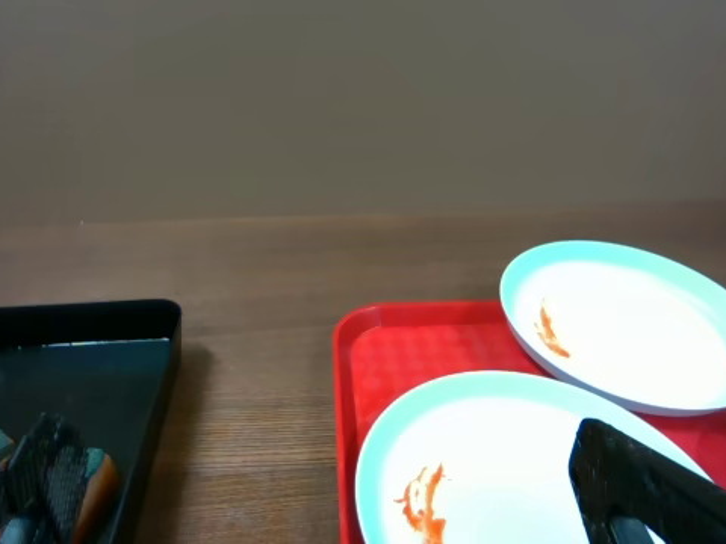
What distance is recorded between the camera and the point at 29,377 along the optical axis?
33.9cm

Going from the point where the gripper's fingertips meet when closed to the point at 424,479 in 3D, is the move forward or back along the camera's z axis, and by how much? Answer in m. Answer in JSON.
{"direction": "forward", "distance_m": 0.185}

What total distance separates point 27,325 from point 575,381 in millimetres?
396

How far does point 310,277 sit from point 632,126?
42.8 cm

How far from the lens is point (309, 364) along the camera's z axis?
0.37 metres

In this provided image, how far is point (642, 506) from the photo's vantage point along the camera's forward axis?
0.08 meters

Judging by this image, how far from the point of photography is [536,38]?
533mm

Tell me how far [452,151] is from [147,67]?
0.35 m

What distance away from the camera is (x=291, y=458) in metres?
0.29

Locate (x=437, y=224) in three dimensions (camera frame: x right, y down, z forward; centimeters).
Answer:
(8.7, -5.6, 58.6)

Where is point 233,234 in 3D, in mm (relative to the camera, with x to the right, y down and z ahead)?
(-148, -42, 551)

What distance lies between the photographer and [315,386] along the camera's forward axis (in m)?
0.35

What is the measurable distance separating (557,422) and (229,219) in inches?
16.68

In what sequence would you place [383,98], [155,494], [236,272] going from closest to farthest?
[155,494], [236,272], [383,98]

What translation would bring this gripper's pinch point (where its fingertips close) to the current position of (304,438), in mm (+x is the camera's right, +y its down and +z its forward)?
(-29, 71, 213)

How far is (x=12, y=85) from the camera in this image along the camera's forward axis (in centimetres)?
48.5

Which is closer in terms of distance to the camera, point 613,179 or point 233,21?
point 233,21

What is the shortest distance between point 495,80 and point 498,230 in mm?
165

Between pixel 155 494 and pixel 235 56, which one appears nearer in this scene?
pixel 155 494

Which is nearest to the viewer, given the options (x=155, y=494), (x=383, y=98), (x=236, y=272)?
(x=155, y=494)

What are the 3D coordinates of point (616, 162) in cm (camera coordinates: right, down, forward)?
(30.9, -13.4, 62.2)

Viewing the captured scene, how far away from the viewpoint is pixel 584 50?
547mm

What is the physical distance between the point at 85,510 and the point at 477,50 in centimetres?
53.2

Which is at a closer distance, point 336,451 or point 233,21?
point 336,451

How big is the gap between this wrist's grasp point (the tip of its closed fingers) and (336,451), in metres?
0.21

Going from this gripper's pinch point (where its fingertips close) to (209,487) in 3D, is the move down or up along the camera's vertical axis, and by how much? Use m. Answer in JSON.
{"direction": "down", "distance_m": 0.089}

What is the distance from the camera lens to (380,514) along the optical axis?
25.5cm
